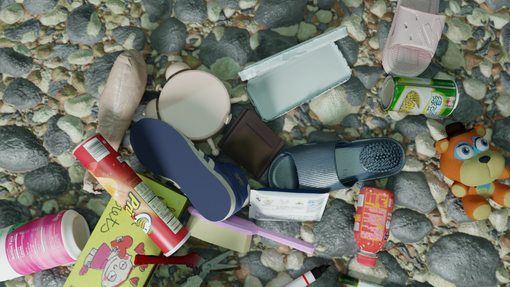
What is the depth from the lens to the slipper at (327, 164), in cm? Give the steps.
Edge pixels: (268, 172), (405, 159)
Actual size across the view ~ 24.9 cm
Size in the image = sqrt((405 - 268)**2 + (172 - 159)**2) = 138 px
Focal length ~ 370 px
Depth = focal length * actual size / size in the image = 370 * 24.9 / 138 = 66.8 cm
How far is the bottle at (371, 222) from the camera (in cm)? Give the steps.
Edge pixels: (377, 188), (366, 266)
Actual size across the view ~ 14.2 cm
Size in the image = sqrt((377 - 366)**2 + (266 - 188)**2) = 79 px
Depth = focal length * actual size / size in the image = 370 * 14.2 / 79 = 66.5 cm
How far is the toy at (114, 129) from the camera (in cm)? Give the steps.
Edge pixels: (142, 51), (84, 190)
Actual size across the view ~ 27.3 cm
Size in the image = sqrt((142 - 84)**2 + (190 - 51)**2) = 151 px
Depth = focal length * actual size / size in the image = 370 * 27.3 / 151 = 66.9 cm
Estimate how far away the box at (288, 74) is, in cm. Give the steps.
Edge pixels: (241, 80), (348, 31)
Actual size across the view ~ 21.5 cm
Size in the image = sqrt((348 - 241)**2 + (80 - 31)**2) = 118 px
Depth = focal length * actual size / size in the image = 370 * 21.5 / 118 = 67.4 cm
